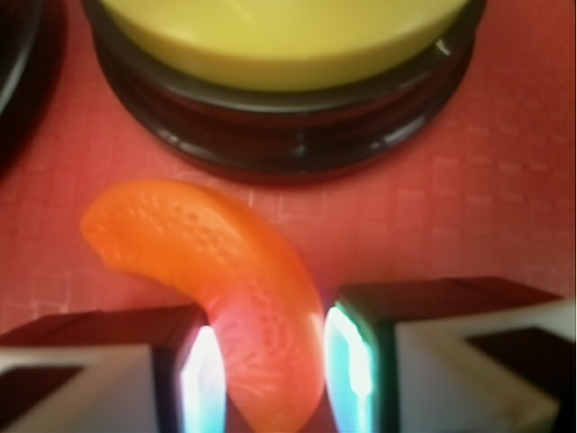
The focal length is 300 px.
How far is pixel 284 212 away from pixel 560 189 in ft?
0.227

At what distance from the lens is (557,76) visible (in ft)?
0.233

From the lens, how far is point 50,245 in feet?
0.222

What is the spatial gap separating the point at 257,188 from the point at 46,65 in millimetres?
63

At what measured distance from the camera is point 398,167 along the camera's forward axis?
0.068 meters

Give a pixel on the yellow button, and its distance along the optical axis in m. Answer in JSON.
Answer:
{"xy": [279, 46], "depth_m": 0.039}

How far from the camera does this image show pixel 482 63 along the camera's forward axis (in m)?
0.071

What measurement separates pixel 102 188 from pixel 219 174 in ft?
0.096

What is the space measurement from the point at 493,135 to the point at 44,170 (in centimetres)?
11.1

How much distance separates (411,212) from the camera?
6.7cm

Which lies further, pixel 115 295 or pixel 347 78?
pixel 115 295

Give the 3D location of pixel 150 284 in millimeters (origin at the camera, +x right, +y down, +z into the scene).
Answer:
(-28, 14, 66)

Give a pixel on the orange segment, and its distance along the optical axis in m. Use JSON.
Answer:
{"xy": [217, 270], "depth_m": 0.059}

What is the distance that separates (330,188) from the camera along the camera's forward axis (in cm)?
6.8

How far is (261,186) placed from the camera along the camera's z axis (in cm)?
6.8

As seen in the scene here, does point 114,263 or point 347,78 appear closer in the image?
point 347,78

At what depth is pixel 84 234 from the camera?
0.219 feet

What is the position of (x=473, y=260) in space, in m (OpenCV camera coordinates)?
(0.046, 0.009, 0.066)
